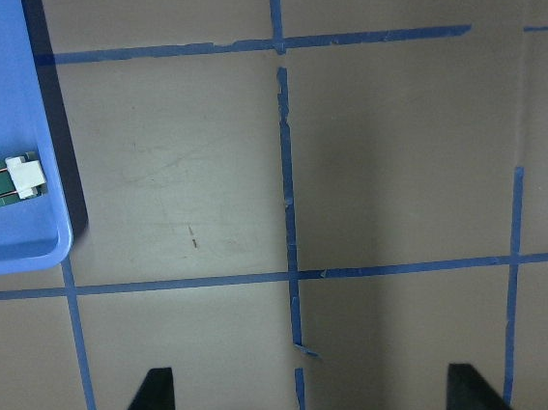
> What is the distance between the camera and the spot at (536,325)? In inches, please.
approx. 19.8 in
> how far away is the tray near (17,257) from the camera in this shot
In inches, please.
approx. 17.7 in
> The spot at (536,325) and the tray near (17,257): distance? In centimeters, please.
approx. 56.3 cm
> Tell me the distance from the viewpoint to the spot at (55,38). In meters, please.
approx. 0.429 m
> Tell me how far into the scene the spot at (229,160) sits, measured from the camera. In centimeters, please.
approx. 45.6 cm
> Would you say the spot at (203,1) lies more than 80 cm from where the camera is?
no
